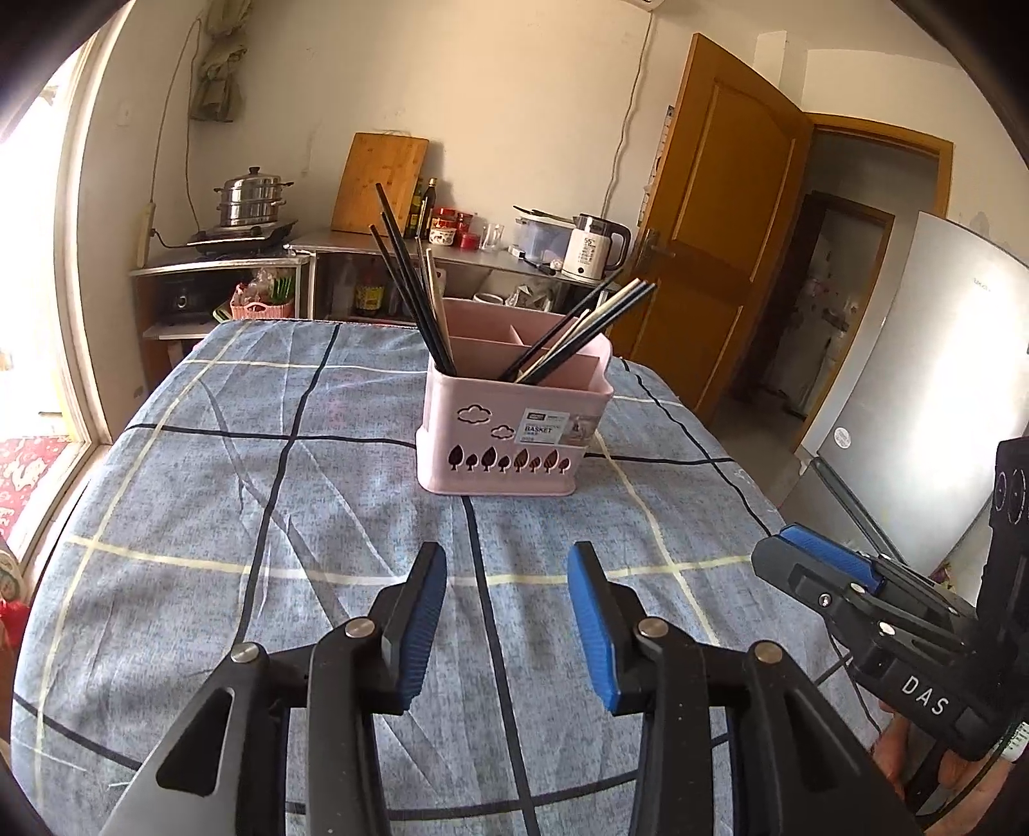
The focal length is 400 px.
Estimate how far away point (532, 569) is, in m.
0.290
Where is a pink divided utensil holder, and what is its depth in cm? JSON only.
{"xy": [487, 436], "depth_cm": 31.4}
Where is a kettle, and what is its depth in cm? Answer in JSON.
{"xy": [587, 262], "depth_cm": 122.7}
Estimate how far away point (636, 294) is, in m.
0.235
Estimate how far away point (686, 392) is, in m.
1.796
